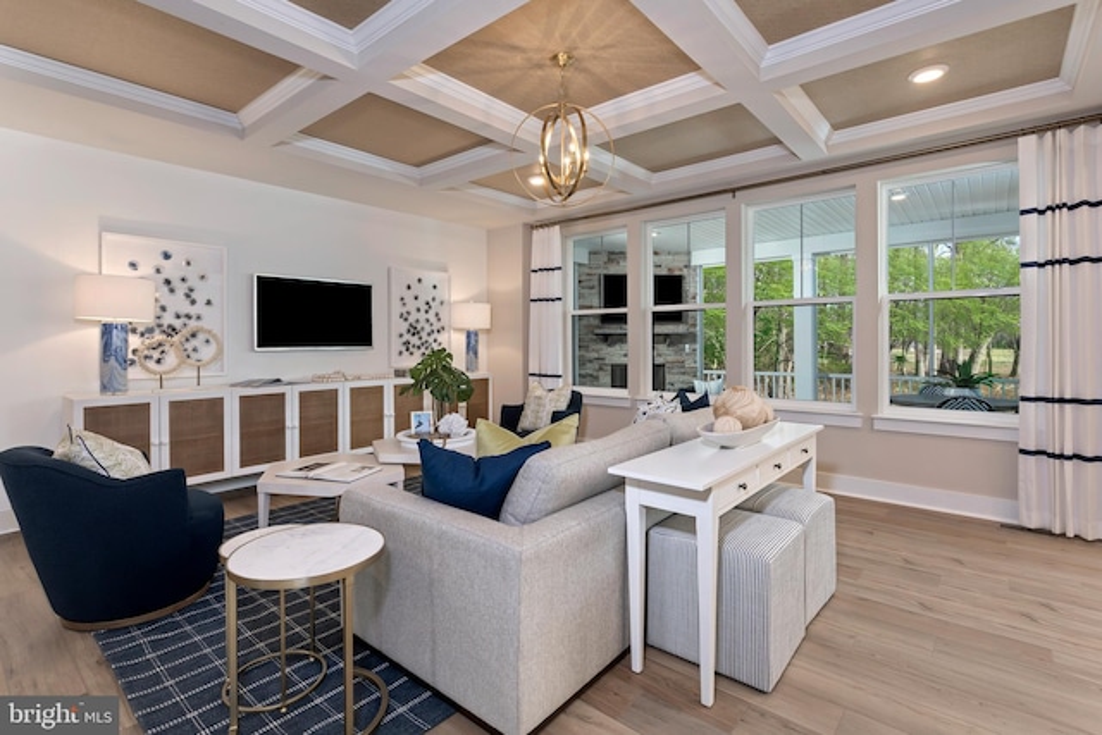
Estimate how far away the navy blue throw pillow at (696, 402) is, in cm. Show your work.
Endpoints: (675, 397), (709, 397)
Real span ≈ 24.3 cm
Span in pixels = 709 - 675 = 34 px
Focal length ≈ 550 px
Distance = focal length * real span / span in pixels = 550 * 24.3 / 34 = 393.1 cm
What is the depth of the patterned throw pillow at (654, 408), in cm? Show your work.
Endpoints: (633, 419), (681, 407)
Real span ≈ 39.1 cm
Span in pixels = sqrt((681 - 633)^2 + (419 - 407)^2) = 49 px
Distance = focal length * real span / span in pixels = 550 * 39.1 / 49 = 438.9 cm
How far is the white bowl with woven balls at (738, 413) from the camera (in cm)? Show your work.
Endpoints: (701, 426), (775, 426)
Real span ≈ 32.5 cm
Span in pixels = 775 - 701 = 74 px
Distance = focal length * real span / span in pixels = 550 * 32.5 / 74 = 241.6 cm
